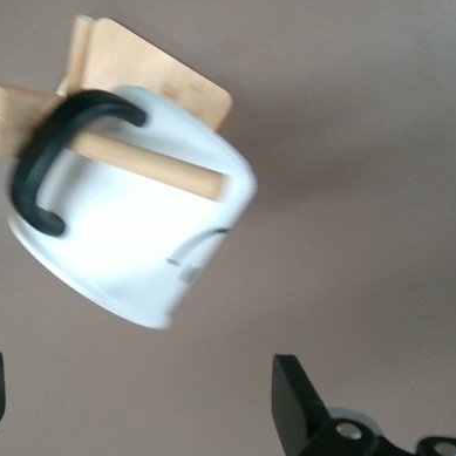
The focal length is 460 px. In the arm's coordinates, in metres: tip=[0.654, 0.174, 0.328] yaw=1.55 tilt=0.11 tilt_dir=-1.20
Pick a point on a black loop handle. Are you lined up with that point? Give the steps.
Black loop handle: at (87, 106)
Spot straight below the gripper: (158, 320)
Error right in the picture ≈ -0.018 m
Error up in the picture ≈ 0.099 m
Picture right, in the arm's axes = (cos(yaw), sin(yaw)) = (cos(1.55), sin(1.55)) = (0.021, 1.000)
Picture up, in the arm's axes = (-sin(yaw), cos(yaw)) = (-1.000, 0.021)
Move = error right * picture right + error up * picture up = -0.018 * (0.021, 1.000) + 0.099 * (-1.000, 0.021) = (-0.099, -0.016) m
New position = tip + move = (0.654, 0.174) + (-0.099, -0.016) = (0.555, 0.158) m
Length of the move = sqrt((-0.099)^2 + (-0.016)^2) = 0.100 m
Lined up (within 0.02 m)? 0.100 >= 0.02, so no
